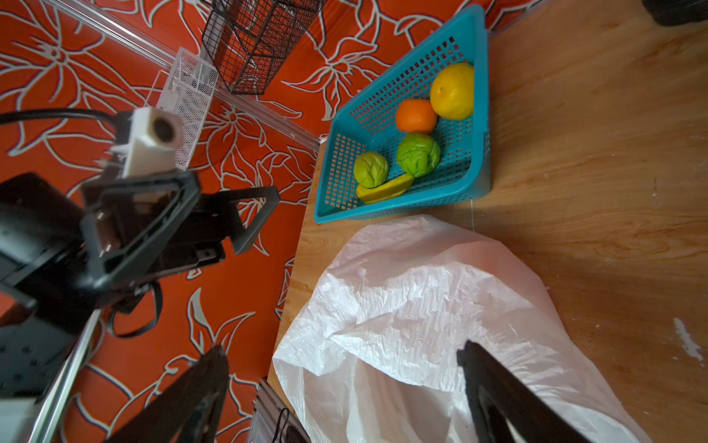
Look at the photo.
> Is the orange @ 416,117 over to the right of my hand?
Yep.
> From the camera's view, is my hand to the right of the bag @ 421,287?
Nope.
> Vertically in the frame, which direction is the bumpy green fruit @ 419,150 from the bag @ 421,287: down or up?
Up.
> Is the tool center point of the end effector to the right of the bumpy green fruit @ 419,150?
Nope.
